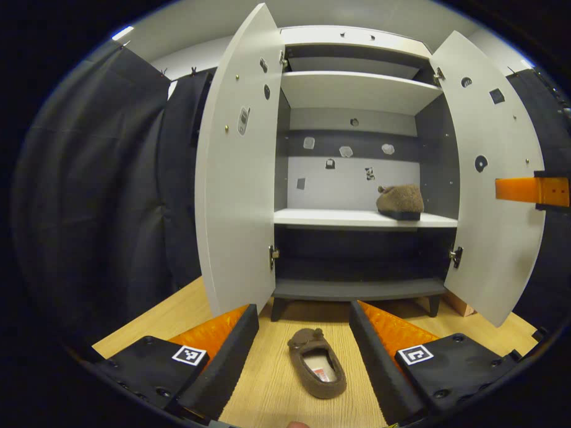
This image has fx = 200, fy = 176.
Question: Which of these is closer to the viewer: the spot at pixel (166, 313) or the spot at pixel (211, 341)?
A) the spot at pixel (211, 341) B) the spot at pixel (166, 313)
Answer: A)

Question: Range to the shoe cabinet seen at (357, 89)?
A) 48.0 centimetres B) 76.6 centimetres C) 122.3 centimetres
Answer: A)

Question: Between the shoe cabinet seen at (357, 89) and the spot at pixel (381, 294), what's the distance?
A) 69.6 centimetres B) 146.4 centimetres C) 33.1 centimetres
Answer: A)

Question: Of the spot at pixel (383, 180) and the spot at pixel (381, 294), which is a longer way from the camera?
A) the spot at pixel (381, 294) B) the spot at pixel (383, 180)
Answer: B)

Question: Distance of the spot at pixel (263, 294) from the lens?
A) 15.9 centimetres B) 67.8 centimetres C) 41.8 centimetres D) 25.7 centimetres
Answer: C)

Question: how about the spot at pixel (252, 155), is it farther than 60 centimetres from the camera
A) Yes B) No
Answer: B)

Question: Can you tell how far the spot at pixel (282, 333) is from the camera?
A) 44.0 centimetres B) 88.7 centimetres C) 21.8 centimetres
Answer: A)

